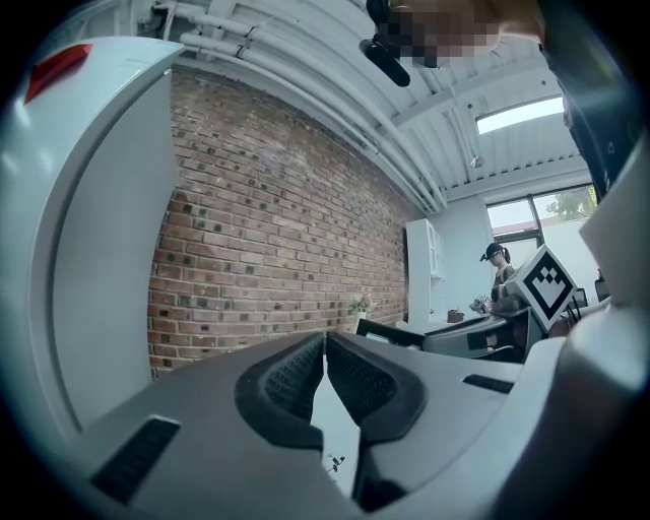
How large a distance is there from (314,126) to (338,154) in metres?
0.351

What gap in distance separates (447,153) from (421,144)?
0.511 meters

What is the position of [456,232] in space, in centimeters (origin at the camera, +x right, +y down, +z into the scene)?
(247.8, -50.4, 239.2)

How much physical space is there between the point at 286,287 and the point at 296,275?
9.2 centimetres

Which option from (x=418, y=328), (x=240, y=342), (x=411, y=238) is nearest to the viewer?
(x=240, y=342)

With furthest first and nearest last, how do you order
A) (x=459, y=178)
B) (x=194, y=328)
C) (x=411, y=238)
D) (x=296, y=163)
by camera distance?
1. (x=459, y=178)
2. (x=411, y=238)
3. (x=296, y=163)
4. (x=194, y=328)

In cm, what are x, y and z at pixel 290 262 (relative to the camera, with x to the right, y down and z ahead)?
(-20.6, 2.3, 88.7)

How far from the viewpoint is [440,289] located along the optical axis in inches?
78.96

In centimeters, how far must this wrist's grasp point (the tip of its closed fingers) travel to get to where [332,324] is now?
100.8

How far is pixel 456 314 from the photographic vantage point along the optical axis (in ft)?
4.213

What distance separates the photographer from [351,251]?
1.235m

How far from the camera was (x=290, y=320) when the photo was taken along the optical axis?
842 millimetres

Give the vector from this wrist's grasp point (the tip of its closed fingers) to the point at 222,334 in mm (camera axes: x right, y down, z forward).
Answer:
(-498, 310, 498)

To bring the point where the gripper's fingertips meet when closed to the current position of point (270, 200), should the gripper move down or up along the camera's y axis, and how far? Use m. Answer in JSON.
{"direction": "up", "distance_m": 0.394}

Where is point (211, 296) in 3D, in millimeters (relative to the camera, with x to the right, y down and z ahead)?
(-528, 174, 605)

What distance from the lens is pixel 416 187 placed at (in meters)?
2.105

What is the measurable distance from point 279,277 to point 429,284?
5.367ft

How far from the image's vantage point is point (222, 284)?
643mm

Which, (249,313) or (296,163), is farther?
(296,163)

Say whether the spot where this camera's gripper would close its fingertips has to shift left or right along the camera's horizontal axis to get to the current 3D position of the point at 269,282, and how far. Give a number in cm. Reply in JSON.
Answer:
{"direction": "left", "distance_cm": 31.1}

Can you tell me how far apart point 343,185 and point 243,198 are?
0.868 meters

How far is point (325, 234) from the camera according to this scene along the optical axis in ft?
3.546

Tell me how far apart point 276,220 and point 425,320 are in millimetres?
1823

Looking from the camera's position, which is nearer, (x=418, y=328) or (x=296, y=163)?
(x=296, y=163)

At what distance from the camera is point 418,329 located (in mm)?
1544

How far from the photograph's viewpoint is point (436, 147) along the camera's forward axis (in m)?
1.672

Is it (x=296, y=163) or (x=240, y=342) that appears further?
(x=296, y=163)
